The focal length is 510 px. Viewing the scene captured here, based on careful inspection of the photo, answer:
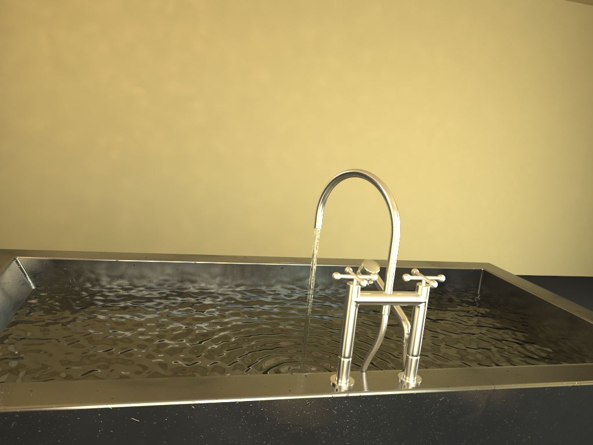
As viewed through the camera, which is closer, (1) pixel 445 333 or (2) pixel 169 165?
(1) pixel 445 333

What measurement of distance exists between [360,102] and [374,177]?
349 cm

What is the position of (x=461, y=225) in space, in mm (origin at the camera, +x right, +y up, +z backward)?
(1592, -101, -4961)

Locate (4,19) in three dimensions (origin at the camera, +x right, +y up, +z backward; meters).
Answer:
(-2.09, 1.40, -3.69)

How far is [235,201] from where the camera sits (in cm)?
437

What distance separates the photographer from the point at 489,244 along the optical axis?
5.09 meters

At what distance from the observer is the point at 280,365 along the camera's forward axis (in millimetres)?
1414

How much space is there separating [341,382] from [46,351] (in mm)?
806

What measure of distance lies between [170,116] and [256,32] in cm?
97

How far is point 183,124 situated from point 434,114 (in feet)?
7.31

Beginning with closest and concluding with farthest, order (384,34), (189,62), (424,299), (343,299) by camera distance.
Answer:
(424,299) < (343,299) < (189,62) < (384,34)

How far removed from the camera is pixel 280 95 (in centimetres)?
429

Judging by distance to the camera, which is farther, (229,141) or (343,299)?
(229,141)

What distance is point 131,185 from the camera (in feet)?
13.5

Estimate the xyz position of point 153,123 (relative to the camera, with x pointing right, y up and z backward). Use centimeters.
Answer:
(-113, 73, -408)

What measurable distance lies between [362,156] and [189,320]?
3166 millimetres

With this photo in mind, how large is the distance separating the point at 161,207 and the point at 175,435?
3.37 metres

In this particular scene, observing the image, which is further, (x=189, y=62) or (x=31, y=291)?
(x=189, y=62)

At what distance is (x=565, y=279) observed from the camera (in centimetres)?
525

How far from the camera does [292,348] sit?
5.01ft

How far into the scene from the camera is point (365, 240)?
4.74m

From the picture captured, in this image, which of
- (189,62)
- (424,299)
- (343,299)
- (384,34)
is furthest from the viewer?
(384,34)

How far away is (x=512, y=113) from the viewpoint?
487 cm
